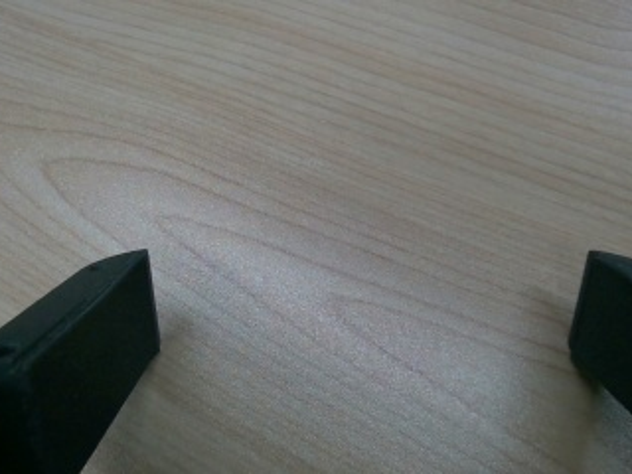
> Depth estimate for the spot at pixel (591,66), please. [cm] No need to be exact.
Around 13 centimetres.
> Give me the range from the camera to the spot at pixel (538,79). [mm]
Around 131 millimetres.
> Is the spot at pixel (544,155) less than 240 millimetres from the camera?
Yep.
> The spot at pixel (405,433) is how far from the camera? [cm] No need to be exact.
Around 9 centimetres.
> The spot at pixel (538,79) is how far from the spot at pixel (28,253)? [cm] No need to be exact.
Around 15 centimetres.
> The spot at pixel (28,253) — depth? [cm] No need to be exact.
Around 11 centimetres.
